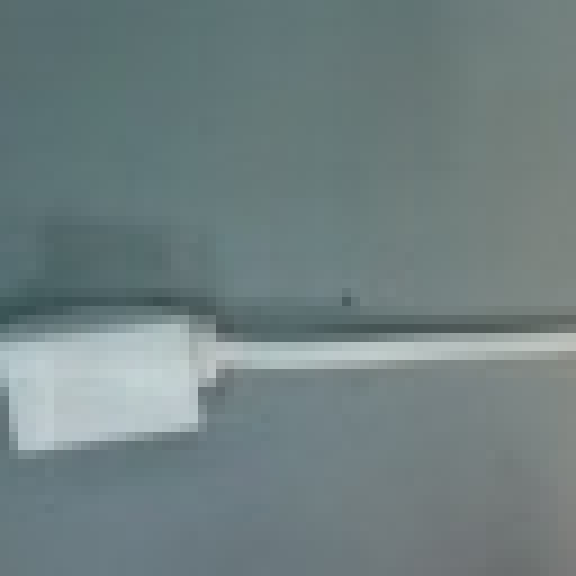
Straight-line distance, the spot at pixel <373, 175> to the spot at pixel <112, 13> in cm? Leave out the unit. Answer: 7.2
Straight-line distance, the spot at pixel <346, 517> to the spot at pixel <292, 427> in cm? Leave out the unit. Answer: 3.0
Straight-line distance, the spot at pixel <301, 418> to the spot at pixel <364, 175> in cm? Leave out the unit. Answer: 7.1
